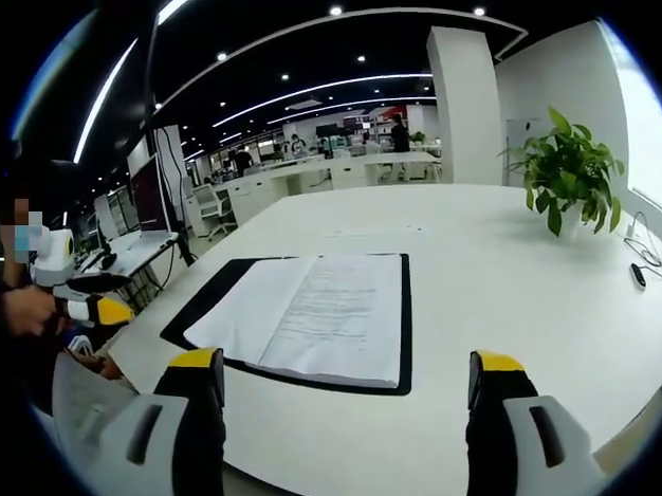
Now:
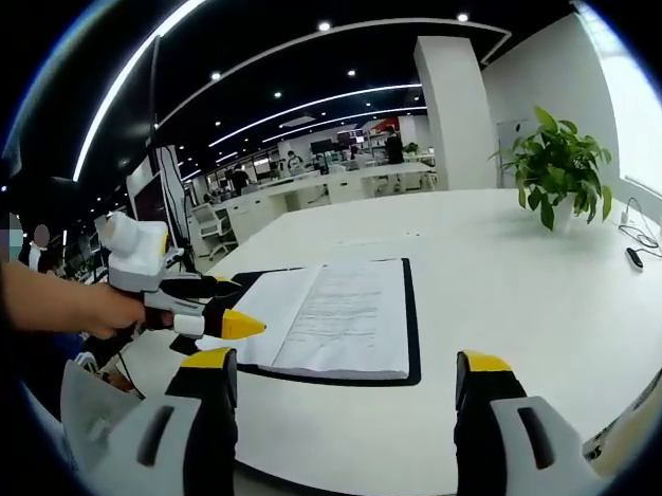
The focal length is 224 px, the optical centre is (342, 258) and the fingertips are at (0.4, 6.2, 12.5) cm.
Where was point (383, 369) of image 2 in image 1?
[372, 376]
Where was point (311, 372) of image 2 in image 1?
[298, 374]
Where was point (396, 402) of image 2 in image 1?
[386, 412]
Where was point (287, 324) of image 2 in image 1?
[276, 319]
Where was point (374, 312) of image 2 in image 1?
[367, 312]
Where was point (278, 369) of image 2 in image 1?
[265, 368]
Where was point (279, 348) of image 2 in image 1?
[266, 345]
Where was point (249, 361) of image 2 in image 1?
[236, 356]
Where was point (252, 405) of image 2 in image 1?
[238, 403]
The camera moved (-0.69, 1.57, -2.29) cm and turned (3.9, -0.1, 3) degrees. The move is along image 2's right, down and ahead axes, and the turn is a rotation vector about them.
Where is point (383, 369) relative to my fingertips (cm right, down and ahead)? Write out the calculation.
Match in image 1: (372, 376)
Lens distortion: too large to triangulate
Depth by eye ≈ 24.2 cm
Right of the camera ≈ 5.0 cm
Down from the camera ≈ 13.3 cm
From the fingertips = (right, down, depth) - fingertips = (5.0, 13.3, 24.2) - (0.4, 6.2, 12.5) = (4.6, 7.1, 11.7) cm
Between the fingers? no
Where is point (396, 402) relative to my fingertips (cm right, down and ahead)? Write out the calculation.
Match in image 1: (386, 412)
Lens distortion: too large to triangulate
Depth by eye ≈ 21.0 cm
Right of the camera ≈ 6.1 cm
Down from the camera ≈ 16.3 cm
From the fingertips = (right, down, depth) - fingertips = (6.1, 16.3, 21.0) - (0.4, 6.2, 12.5) = (5.7, 10.1, 8.5) cm
Between the fingers? no
